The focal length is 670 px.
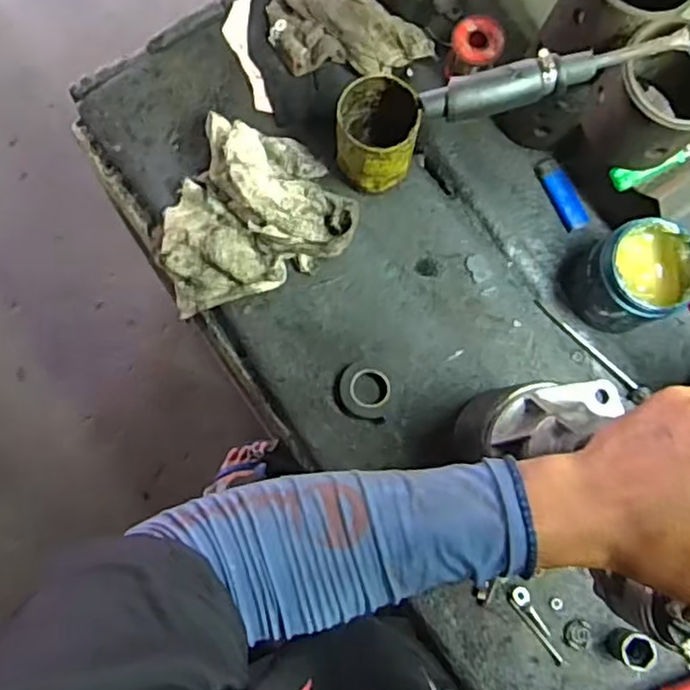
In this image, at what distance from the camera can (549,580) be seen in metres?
0.654

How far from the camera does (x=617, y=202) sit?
66.1 centimetres

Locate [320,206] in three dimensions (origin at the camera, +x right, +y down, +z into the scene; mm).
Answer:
(-25, -142, 684)

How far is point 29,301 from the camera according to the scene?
5.040 feet

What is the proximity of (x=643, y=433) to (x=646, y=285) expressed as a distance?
1.171ft

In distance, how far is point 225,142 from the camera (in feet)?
2.136

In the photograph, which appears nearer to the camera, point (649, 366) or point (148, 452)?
point (649, 366)

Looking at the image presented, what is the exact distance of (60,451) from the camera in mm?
1476

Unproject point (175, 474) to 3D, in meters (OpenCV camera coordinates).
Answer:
(-0.377, 0.287, 1.477)

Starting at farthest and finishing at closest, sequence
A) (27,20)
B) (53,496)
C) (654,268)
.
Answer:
(27,20)
(53,496)
(654,268)

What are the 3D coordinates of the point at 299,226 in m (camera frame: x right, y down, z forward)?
(-0.045, -0.117, 0.657)

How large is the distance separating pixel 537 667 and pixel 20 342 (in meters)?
1.312

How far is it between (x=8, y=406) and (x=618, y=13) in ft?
4.637

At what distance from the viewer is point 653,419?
0.326 metres

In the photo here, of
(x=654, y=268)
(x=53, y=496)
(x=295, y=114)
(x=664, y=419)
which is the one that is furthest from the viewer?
(x=53, y=496)

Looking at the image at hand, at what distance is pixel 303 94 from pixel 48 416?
1074 mm

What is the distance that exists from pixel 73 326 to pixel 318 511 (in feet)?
4.388

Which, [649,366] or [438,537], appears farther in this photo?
[649,366]

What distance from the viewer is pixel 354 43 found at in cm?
69.1

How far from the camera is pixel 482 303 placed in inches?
27.64

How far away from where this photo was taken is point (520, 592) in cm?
64.6

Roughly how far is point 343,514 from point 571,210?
0.500 meters

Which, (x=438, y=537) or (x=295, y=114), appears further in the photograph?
(x=295, y=114)
